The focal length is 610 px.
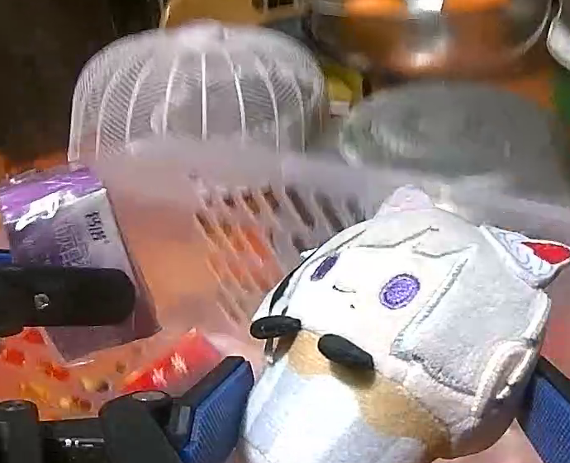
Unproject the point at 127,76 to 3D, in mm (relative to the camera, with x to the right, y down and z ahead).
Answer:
(-122, -116, 450)

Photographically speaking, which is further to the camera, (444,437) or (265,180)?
(265,180)

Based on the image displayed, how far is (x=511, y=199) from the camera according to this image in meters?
0.232

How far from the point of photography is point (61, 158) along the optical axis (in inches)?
25.87

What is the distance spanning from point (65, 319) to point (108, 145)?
30.2cm

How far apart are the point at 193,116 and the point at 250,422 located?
13.41 inches

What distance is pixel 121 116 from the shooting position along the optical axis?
1.446ft

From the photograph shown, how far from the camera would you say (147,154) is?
0.326m

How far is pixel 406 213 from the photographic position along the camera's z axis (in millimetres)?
138

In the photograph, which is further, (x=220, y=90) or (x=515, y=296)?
(x=220, y=90)

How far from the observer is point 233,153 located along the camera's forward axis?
301mm

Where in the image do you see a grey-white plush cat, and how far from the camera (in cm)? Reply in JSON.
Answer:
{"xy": [393, 349], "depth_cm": 11.1}

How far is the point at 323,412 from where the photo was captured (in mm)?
112

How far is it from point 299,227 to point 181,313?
112 mm

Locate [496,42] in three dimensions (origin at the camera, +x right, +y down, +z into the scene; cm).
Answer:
(21.5, -19.8, 59.1)

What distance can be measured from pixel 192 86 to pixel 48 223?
27.1cm

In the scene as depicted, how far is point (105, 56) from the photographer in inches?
19.57

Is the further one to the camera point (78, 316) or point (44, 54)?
point (44, 54)
